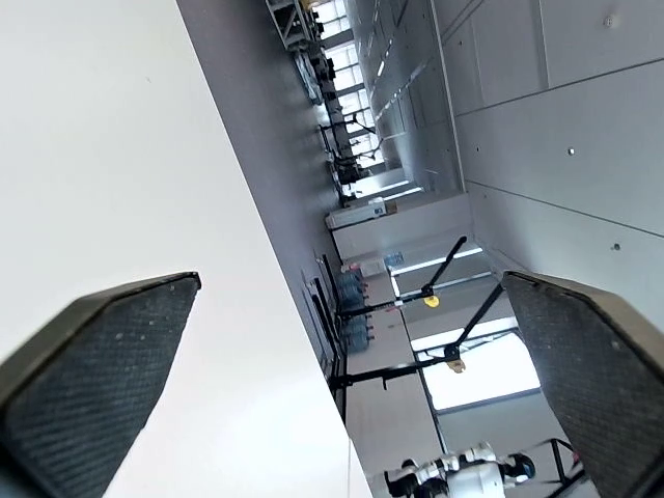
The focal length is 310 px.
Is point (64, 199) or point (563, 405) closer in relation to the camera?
point (563, 405)

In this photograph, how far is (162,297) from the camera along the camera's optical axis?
8.1 centimetres

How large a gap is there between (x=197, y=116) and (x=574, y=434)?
371 mm

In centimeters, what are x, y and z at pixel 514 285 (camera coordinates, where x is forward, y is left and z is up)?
(9.3, -5.0, -0.7)

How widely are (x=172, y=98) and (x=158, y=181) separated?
0.333 feet

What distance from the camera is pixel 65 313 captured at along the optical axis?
6.2 cm

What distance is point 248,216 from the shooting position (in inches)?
14.92

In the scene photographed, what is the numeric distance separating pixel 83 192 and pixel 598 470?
24.0 cm

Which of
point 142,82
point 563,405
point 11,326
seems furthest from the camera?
point 142,82

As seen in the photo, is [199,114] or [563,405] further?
[199,114]

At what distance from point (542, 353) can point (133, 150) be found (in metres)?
0.263

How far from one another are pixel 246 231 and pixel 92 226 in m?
0.190

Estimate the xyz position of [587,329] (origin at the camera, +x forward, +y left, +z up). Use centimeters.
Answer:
(6.6, -5.1, -1.4)

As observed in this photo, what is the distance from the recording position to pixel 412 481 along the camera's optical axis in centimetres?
159.1

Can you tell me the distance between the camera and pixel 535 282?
83mm

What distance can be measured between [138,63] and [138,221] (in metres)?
0.140

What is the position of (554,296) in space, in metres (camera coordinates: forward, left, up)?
(0.075, -0.050, -0.008)

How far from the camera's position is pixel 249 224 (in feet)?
1.235

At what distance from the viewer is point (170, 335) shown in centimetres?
8.8

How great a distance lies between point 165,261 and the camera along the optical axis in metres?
0.221

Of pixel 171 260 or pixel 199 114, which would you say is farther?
pixel 199 114

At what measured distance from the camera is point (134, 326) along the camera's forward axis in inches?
2.82

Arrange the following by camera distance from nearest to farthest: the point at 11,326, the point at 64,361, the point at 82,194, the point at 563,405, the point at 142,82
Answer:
the point at 64,361, the point at 563,405, the point at 11,326, the point at 82,194, the point at 142,82
